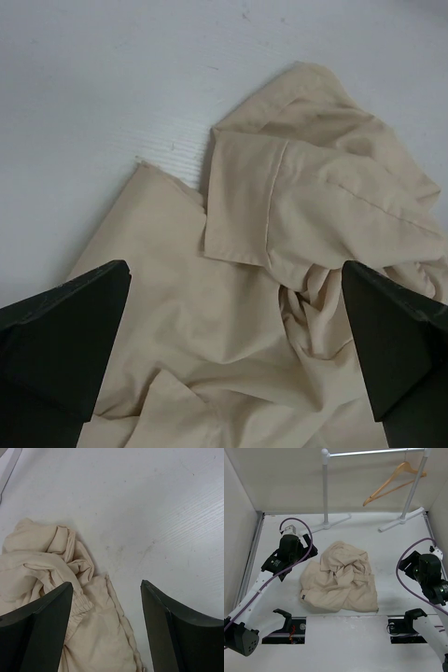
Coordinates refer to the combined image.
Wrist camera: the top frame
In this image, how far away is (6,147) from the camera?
291mm

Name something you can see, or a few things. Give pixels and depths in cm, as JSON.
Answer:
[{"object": "folded cloth", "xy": [308, 196], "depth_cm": 30.2}]

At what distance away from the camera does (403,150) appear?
36.0 cm

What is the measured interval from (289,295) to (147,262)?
0.130m

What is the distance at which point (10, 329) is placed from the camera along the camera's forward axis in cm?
8.2

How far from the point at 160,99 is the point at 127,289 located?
22.8 cm

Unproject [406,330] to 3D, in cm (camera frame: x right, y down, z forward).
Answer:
(4.5, 2.6, 8.6)

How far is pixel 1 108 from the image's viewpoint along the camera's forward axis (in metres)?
0.290

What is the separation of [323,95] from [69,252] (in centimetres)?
29.4

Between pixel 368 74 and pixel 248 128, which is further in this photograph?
pixel 368 74

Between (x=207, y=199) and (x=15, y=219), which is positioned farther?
(x=207, y=199)

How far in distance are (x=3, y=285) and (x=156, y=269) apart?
0.378ft

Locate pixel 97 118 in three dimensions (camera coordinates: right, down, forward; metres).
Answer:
(-0.105, -0.087, 0.314)

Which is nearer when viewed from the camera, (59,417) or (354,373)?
(59,417)

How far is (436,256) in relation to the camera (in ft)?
1.062

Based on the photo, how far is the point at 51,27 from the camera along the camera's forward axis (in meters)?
0.302

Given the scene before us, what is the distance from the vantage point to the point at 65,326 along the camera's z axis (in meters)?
0.101

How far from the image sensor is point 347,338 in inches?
12.06
